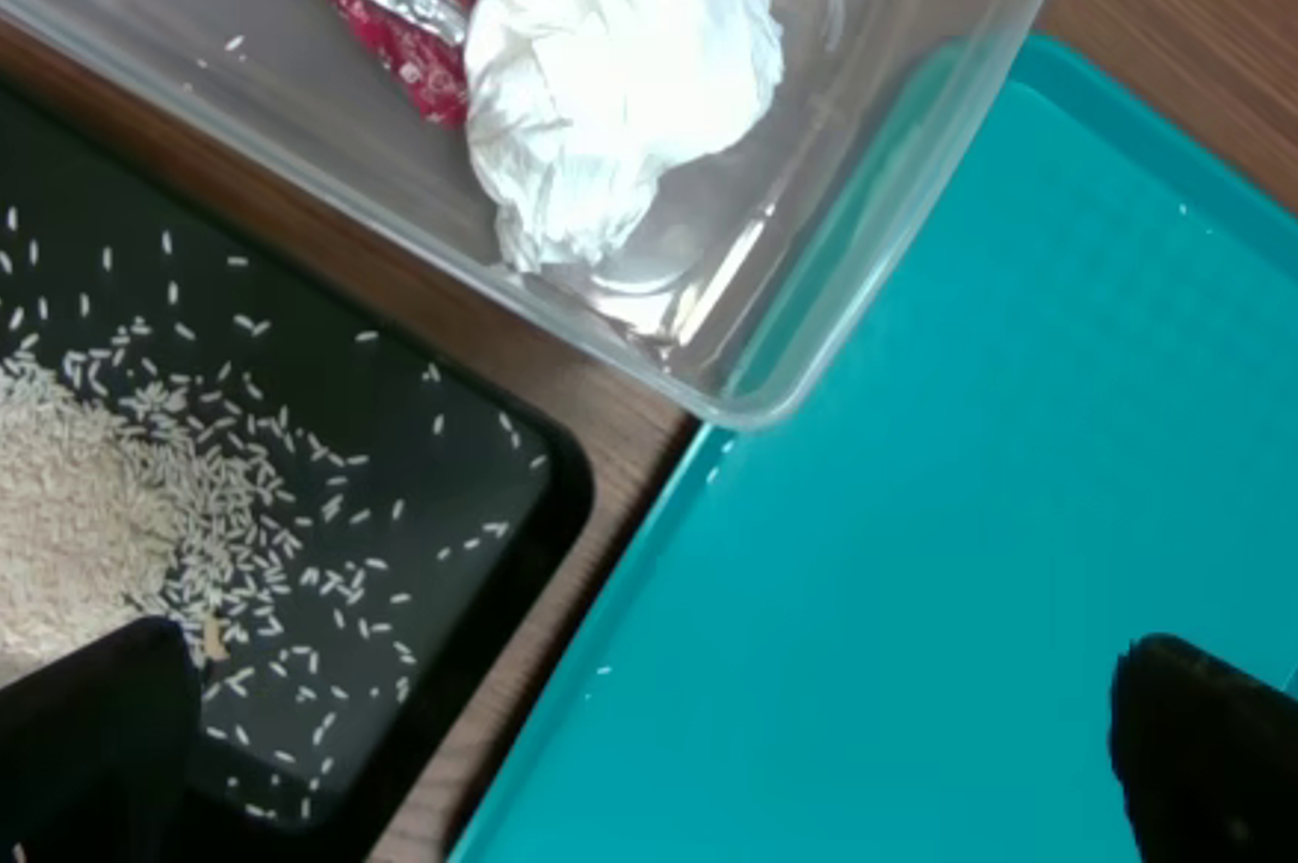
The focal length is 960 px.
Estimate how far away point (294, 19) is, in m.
0.316
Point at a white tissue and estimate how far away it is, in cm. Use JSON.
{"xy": [628, 33], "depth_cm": 29.4}
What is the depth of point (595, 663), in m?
0.352
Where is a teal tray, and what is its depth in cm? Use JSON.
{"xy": [1133, 438], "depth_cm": 39.0}
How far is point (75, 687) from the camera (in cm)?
7.7
